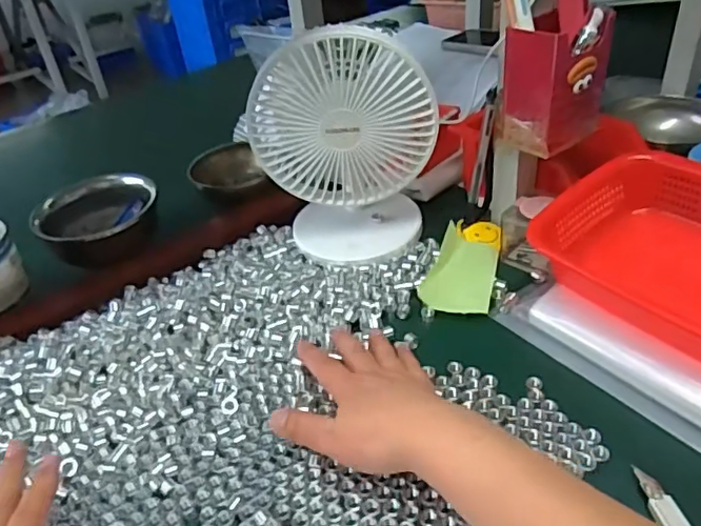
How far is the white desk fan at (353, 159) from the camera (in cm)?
55.5
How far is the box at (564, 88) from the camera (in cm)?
47.9
